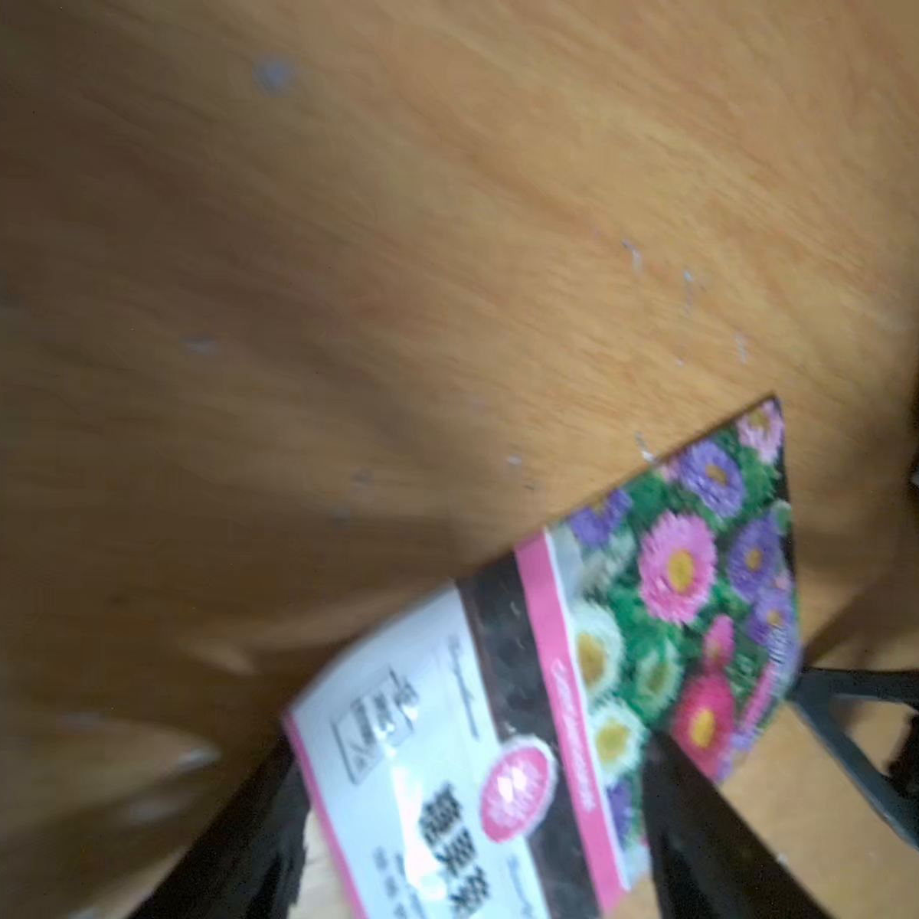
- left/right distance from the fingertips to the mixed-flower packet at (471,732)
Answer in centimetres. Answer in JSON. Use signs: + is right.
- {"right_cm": 0.1}
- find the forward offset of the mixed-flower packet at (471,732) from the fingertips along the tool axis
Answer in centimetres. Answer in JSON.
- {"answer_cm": 1.8}
